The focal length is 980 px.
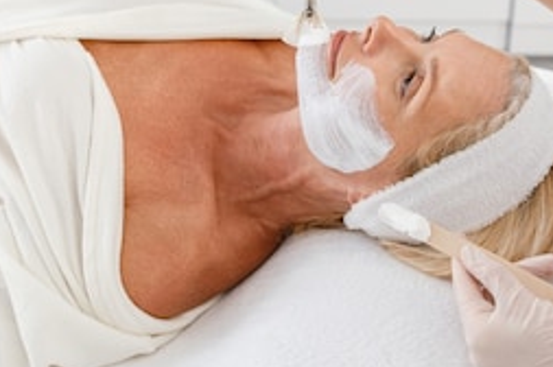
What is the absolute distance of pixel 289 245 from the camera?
1.42 metres

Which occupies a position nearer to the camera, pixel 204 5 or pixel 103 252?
pixel 103 252

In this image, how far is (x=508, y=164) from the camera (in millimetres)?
1273

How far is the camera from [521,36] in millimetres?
2463

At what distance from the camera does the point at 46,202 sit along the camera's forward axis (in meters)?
1.28

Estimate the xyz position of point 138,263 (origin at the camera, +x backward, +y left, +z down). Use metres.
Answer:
(-1.29, 0.18, 0.10)

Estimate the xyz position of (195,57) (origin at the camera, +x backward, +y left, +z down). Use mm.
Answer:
(-1463, 120, -189)

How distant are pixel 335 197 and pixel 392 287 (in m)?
0.17

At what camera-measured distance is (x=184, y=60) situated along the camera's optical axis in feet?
4.78

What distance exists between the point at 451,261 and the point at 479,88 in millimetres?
248

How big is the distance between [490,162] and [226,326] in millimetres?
411

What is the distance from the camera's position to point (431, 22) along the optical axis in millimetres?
2478

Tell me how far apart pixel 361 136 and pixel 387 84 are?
0.08m

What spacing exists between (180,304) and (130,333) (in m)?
0.08

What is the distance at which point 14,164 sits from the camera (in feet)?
4.33

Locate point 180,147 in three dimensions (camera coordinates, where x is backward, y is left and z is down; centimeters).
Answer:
(-140, 14, -5)

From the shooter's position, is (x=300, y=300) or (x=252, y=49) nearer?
(x=300, y=300)

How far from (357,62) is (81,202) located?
42cm

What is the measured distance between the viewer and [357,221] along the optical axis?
1.34 metres

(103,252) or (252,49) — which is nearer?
(103,252)

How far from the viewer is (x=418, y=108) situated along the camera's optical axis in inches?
51.6
